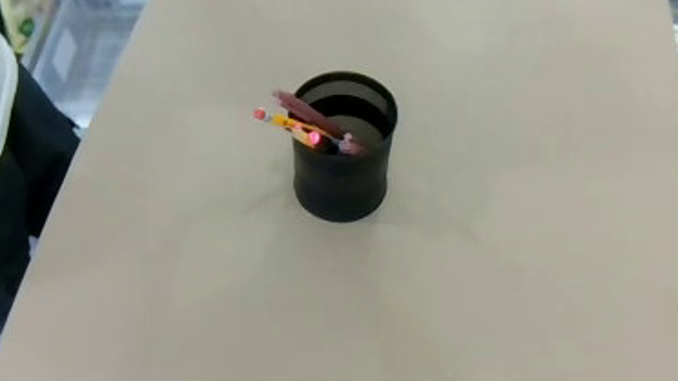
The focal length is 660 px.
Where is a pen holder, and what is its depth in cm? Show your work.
Position in the image: (339, 188)
Edge pixels: (342, 221), (347, 72)
Span in pixels = √((347 - 342)² + (221 - 72)²) = 149 px
Actual span ≈ 12.3 cm
Depth = focal length × actual span / span in pixels = 660 × 12.3 / 149 = 54.5 cm
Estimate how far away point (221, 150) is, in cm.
59.7
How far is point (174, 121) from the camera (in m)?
0.615
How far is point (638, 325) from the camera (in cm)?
49.6
